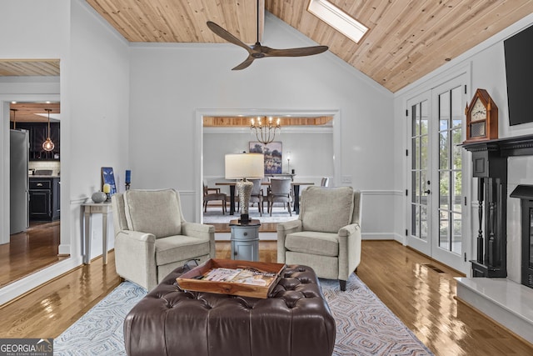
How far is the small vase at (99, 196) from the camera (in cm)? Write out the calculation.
Edge pixels: (90, 197), (107, 197)
Real size ≈ 19.4 cm
Size in the image = 107 - 90 = 17 px
Focal length ≈ 340 px
Distance = focal length × real size / size in the image = 340 × 19.4 / 17 = 388.0 cm
